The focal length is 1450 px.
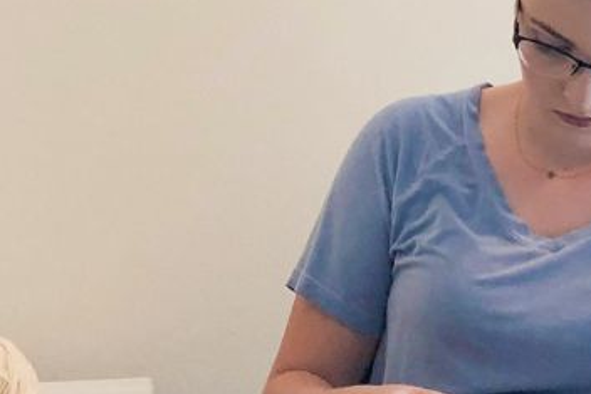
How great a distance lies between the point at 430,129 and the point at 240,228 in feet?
1.58

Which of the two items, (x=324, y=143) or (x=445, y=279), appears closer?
(x=445, y=279)

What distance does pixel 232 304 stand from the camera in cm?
185

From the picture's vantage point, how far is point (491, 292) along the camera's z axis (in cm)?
130

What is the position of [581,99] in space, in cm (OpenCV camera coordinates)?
(25, -8, 124)

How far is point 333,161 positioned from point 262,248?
0.47ft

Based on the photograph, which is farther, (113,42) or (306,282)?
(113,42)

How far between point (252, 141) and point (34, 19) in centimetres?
31

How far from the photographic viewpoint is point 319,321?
141cm

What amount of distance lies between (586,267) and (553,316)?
0.06m

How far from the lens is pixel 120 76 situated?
184 centimetres

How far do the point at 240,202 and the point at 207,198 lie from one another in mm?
43

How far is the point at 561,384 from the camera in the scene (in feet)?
4.22

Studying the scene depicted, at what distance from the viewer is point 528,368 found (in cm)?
129

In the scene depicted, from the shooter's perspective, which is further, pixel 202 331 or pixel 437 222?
pixel 202 331

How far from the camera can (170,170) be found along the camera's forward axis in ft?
6.06

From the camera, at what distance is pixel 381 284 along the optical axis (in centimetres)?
141

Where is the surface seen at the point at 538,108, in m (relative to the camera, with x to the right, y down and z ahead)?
(0.22, -0.08, 1.32)

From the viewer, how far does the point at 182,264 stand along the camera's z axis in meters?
1.85

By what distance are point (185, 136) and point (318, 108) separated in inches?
6.8

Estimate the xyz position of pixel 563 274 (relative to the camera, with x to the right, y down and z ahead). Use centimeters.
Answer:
(24, 7, 129)
